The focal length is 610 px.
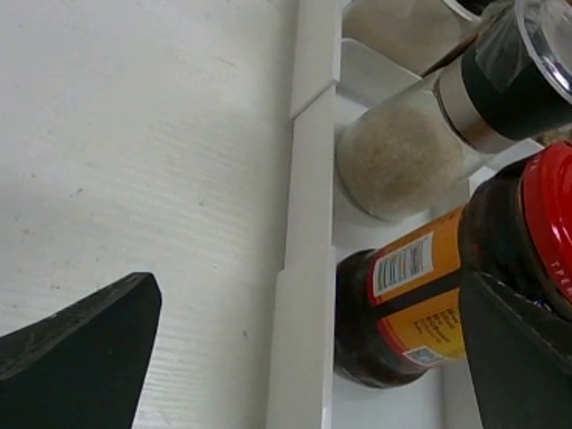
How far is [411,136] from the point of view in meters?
0.295

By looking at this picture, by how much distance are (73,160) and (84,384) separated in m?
0.167

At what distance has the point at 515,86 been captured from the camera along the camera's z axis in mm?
243

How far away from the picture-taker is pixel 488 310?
12.0cm

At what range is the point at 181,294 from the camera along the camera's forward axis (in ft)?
0.857

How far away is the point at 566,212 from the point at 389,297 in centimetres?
8.1

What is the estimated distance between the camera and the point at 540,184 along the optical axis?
192 millimetres

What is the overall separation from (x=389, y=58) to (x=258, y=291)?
0.156m

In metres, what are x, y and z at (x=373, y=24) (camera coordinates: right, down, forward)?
(0.050, -0.107, 0.339)

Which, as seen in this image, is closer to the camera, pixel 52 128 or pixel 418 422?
pixel 52 128

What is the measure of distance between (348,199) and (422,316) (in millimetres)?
113

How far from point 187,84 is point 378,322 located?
0.499 feet

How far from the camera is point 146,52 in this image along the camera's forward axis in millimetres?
302

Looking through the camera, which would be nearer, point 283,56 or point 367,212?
point 367,212

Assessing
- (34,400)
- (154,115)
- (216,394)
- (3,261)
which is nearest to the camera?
(34,400)

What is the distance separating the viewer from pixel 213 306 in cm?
26.7

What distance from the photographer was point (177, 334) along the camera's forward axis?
0.830 feet

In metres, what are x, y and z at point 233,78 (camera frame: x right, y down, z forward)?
(-0.027, -0.072, 0.326)

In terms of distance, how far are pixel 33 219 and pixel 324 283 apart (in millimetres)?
117

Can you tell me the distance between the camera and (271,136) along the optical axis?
325 mm

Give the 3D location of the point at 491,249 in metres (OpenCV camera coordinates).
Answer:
(0.069, 0.012, 0.200)

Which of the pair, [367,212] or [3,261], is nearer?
[3,261]

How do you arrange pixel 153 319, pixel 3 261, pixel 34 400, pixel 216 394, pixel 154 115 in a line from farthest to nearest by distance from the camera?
pixel 154 115 → pixel 216 394 → pixel 3 261 → pixel 153 319 → pixel 34 400
